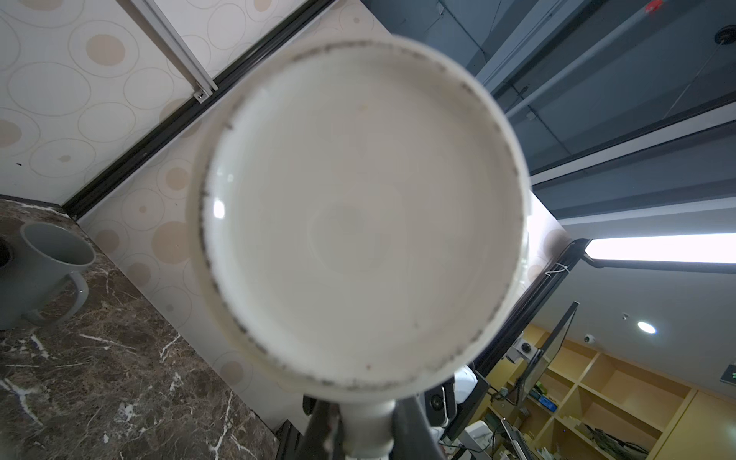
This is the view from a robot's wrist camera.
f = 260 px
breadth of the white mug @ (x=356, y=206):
7.3 cm.
